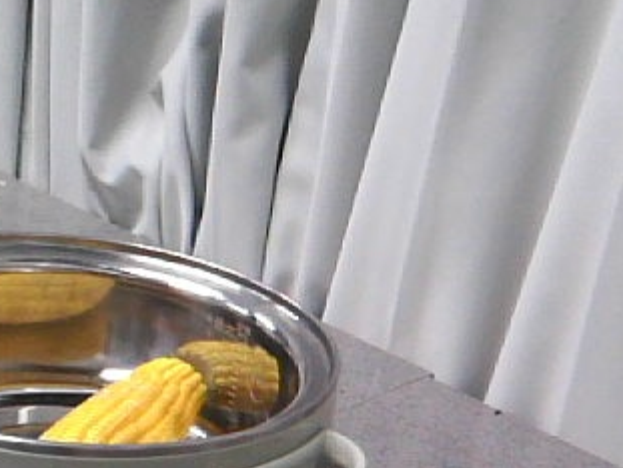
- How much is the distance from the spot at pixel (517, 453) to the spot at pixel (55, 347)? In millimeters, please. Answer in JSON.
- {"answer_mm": 344}
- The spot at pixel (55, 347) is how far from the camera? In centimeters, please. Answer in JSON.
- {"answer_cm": 55.8}
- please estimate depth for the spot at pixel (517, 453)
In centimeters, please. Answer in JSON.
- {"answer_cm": 70.7}
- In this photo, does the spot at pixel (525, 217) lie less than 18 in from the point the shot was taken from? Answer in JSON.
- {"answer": false}
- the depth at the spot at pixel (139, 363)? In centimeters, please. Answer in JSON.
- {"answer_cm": 56.3}
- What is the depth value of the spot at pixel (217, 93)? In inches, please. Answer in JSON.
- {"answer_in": 38.2}
